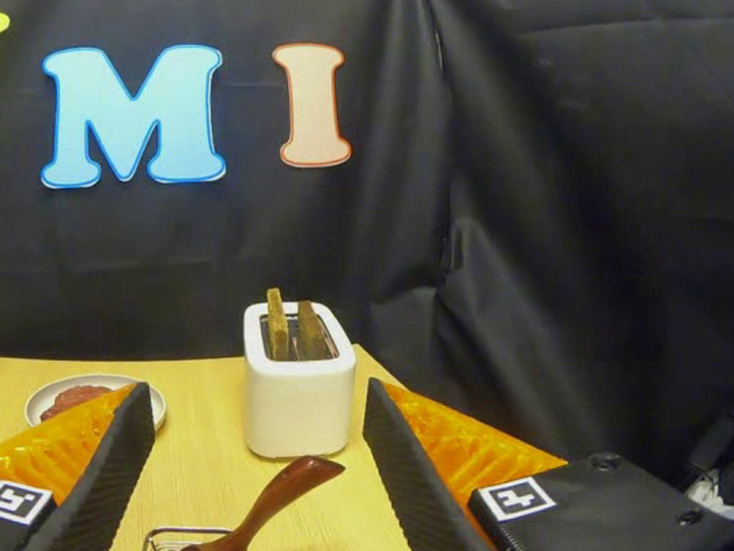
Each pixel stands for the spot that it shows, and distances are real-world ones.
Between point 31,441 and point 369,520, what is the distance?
42.0cm

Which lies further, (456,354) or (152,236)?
(456,354)

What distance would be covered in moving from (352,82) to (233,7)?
1.112ft

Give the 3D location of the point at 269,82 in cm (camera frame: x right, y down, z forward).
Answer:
(-19.2, -46.2, 82.5)

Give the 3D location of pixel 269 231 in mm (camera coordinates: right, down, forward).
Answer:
(-205, -103, 905)

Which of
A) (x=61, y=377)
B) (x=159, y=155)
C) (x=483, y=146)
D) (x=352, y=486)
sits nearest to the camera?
(x=352, y=486)

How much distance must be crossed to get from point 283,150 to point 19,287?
64.3cm

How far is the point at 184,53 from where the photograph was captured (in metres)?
0.71

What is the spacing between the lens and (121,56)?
0.65 m

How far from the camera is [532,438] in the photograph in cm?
80.7

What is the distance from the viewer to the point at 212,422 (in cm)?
55.4

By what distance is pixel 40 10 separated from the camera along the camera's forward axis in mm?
521

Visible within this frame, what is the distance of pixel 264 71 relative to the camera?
0.81 m

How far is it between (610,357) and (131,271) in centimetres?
94.3

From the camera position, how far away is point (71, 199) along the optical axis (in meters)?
0.67

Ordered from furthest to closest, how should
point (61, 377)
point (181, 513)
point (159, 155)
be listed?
point (159, 155)
point (61, 377)
point (181, 513)

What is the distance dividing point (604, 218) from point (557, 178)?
0.13m

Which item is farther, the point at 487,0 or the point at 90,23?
the point at 487,0

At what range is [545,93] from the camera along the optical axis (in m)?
0.75

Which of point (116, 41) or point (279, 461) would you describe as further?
point (116, 41)

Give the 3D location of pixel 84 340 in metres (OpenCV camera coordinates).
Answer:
(-0.558, 0.175, 0.752)

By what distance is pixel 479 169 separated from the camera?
0.91 metres

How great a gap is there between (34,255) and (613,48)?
1.18 m
